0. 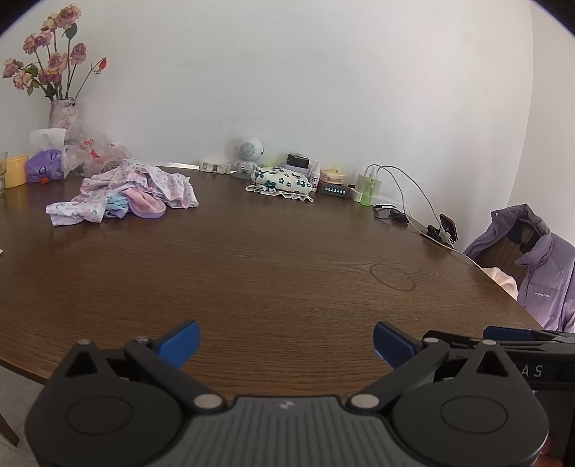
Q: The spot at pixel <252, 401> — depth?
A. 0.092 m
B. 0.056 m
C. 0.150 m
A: B. 0.056 m
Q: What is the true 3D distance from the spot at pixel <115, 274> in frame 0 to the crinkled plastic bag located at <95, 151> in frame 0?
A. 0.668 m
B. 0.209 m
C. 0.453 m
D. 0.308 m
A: A. 0.668 m
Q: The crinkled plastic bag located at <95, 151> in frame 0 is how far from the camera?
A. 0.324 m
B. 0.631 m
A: B. 0.631 m
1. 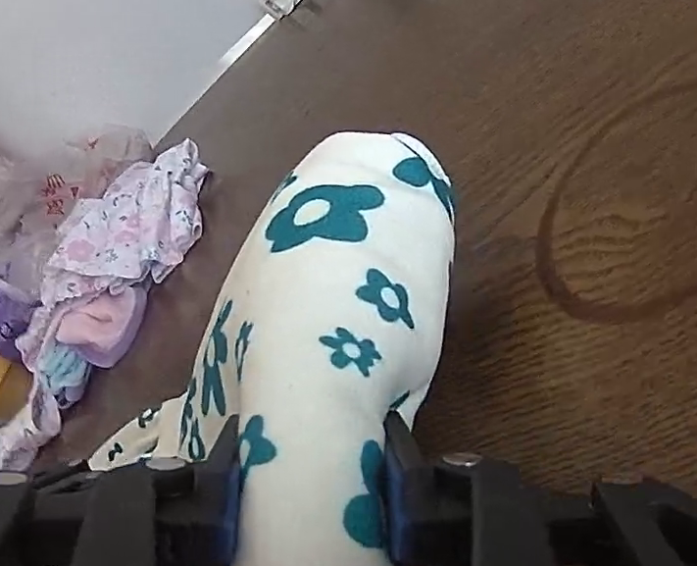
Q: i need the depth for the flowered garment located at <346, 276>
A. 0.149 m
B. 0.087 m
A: A. 0.149 m
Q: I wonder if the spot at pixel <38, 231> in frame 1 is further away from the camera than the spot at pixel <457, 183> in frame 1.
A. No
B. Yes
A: B. Yes
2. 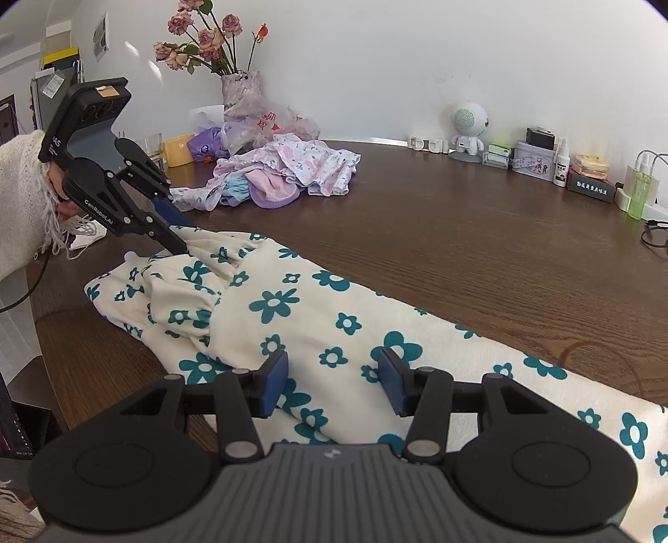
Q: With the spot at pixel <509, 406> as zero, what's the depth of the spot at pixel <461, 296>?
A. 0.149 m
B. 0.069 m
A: A. 0.149 m
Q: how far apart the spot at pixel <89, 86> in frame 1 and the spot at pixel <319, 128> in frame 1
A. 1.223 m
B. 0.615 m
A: B. 0.615 m
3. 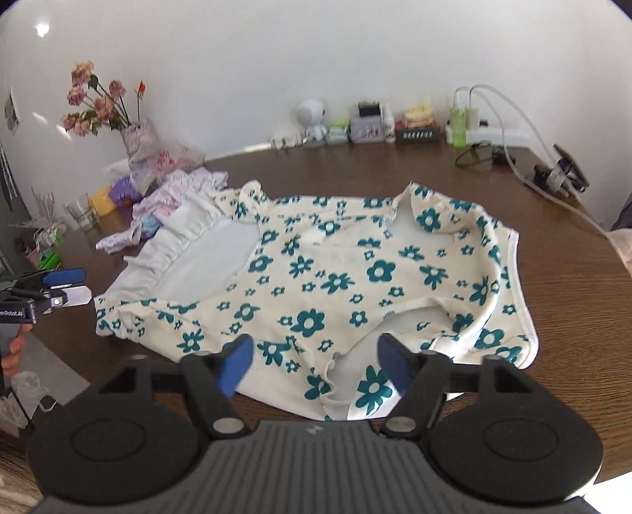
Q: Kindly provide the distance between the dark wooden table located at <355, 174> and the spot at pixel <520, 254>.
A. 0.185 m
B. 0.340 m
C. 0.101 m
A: B. 0.340 m
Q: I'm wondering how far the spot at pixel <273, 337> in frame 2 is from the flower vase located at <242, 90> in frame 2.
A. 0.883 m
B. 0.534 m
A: A. 0.883 m
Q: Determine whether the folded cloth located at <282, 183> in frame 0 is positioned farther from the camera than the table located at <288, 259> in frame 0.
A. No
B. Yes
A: B. Yes
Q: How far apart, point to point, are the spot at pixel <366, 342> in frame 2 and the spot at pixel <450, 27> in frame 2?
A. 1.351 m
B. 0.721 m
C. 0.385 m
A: B. 0.721 m
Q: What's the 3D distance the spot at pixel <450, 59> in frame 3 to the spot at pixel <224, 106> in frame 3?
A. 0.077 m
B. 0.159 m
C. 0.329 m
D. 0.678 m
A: D. 0.678 m
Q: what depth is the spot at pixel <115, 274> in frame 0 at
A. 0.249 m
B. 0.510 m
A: A. 0.249 m
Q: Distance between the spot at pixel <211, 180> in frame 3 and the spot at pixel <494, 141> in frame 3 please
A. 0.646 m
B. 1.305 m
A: A. 0.646 m
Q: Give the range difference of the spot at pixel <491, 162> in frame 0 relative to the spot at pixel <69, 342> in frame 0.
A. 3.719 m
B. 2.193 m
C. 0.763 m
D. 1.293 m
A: C. 0.763 m
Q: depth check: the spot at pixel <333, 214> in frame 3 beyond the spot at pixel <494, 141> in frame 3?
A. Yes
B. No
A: B. No
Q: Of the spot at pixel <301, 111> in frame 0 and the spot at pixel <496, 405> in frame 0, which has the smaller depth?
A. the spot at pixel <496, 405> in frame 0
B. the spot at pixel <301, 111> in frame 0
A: A. the spot at pixel <496, 405> in frame 0
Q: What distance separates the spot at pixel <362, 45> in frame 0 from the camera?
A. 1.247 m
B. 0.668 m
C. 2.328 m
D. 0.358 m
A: B. 0.668 m
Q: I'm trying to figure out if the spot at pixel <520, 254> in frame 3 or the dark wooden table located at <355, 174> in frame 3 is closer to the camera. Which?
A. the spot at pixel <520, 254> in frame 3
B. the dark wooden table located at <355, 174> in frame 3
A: A. the spot at pixel <520, 254> in frame 3
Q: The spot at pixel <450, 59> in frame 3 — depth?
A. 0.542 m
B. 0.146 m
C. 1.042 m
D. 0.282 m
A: A. 0.542 m
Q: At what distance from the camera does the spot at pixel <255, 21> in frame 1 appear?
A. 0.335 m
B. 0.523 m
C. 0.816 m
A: C. 0.816 m
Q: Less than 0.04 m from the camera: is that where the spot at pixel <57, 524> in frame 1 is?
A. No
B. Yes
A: A. No
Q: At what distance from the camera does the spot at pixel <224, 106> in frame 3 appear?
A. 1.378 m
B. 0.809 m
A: B. 0.809 m
